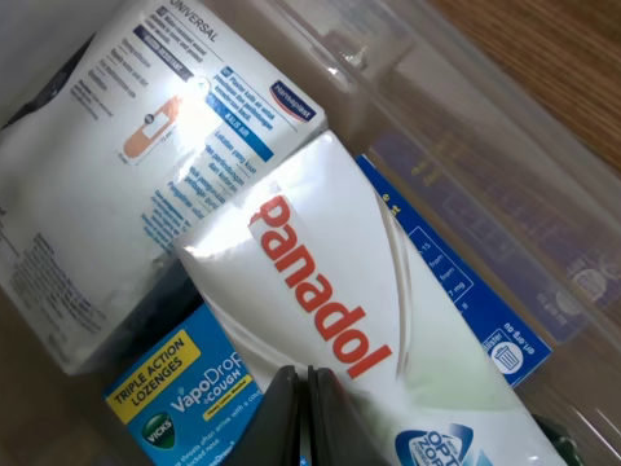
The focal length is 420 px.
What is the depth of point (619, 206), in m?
0.152
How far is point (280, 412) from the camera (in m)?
0.069
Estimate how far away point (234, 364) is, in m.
0.123
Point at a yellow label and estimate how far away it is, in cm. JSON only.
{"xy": [172, 357], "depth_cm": 12.6}
